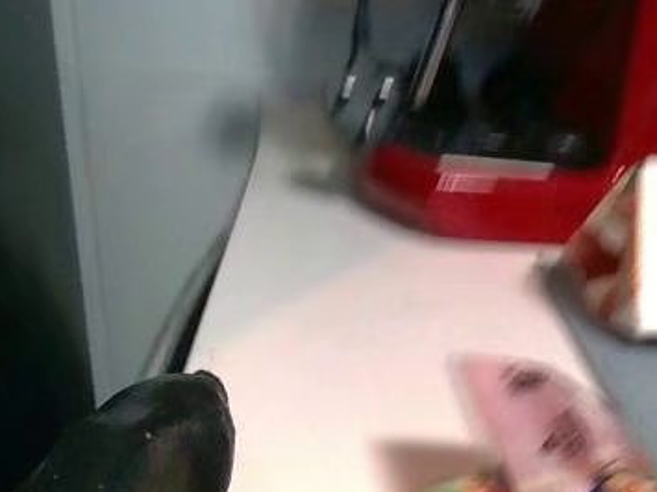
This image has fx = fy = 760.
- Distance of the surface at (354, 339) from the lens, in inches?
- 12.3 in
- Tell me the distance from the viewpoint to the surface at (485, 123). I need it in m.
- 0.491 m
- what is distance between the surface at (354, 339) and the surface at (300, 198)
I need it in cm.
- 18.8 cm
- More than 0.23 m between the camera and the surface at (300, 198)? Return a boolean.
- true
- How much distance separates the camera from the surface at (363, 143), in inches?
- 17.7 in
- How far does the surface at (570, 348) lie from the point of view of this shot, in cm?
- 30.5 cm
